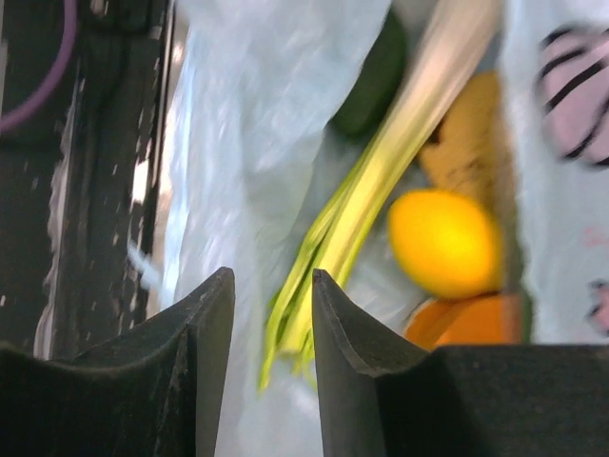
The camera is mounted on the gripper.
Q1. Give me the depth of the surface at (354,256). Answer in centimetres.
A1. I'd estimate 29.3 centimetres.

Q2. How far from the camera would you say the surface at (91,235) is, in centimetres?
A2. 31.1 centimetres.

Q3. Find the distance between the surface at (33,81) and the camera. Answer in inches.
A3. Close to 12.2 inches.

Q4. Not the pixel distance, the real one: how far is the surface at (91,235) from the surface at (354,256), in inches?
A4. They're about 7.9 inches apart.

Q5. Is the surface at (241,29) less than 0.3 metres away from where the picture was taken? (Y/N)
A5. Y.

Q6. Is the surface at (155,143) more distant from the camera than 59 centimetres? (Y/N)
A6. N.

